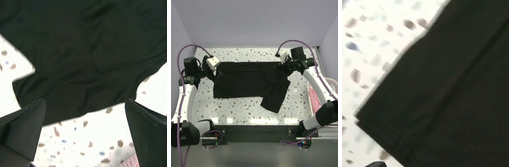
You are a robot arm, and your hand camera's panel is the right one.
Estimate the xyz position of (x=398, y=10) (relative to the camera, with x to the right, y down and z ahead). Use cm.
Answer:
(-4.0, -11.4, 49.8)

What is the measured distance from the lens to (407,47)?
46.5cm

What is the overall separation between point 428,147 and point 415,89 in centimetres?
8.8

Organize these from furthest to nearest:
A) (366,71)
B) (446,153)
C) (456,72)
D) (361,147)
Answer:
(366,71) → (361,147) → (456,72) → (446,153)

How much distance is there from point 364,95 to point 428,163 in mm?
152

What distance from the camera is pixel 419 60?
0.447 m

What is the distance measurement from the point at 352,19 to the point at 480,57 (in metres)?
0.242

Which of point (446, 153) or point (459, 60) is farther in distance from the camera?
point (459, 60)

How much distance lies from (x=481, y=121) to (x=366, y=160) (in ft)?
0.584

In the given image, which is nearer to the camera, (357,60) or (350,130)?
(350,130)

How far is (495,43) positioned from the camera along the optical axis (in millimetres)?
402

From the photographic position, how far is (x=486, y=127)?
1.212 ft

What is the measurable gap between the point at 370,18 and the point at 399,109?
0.171 m

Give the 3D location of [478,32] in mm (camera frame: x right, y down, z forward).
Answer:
(75, -73, 420)

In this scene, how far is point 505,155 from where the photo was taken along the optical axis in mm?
346

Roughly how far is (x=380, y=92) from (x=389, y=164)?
0.109m

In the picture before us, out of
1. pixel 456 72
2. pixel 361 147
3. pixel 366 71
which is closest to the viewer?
pixel 456 72

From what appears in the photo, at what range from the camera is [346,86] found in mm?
492

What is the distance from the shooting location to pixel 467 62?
411 millimetres

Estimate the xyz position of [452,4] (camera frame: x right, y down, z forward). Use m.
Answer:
(0.042, -0.117, 0.455)

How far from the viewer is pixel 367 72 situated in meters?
0.484

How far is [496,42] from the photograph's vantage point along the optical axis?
0.402 metres

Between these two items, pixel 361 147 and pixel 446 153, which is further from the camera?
pixel 361 147
